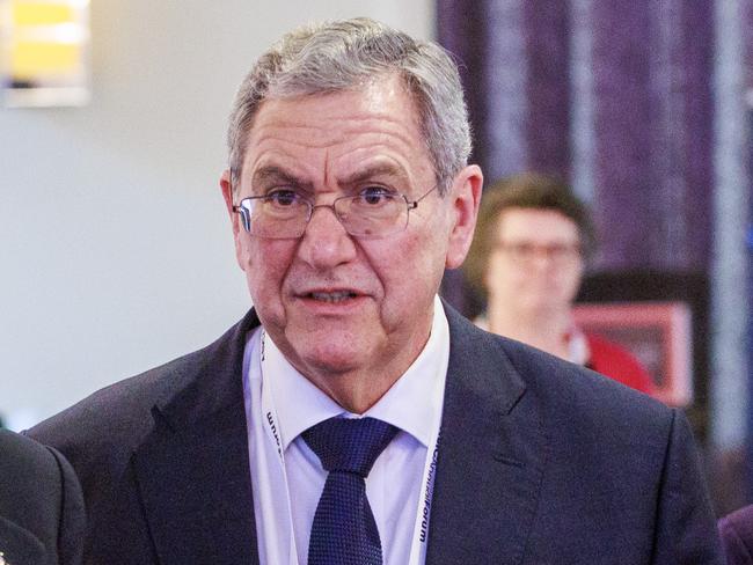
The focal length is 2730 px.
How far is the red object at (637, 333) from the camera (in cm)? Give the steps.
Opposite edges: (574, 323), (692, 323)
Physical span ≈ 32.6 cm
Apparent span = 692 − 574 = 118 px
Distance from the camera = focal length × physical span / apparent span = 2730 × 32.6 / 118 = 754.2 cm
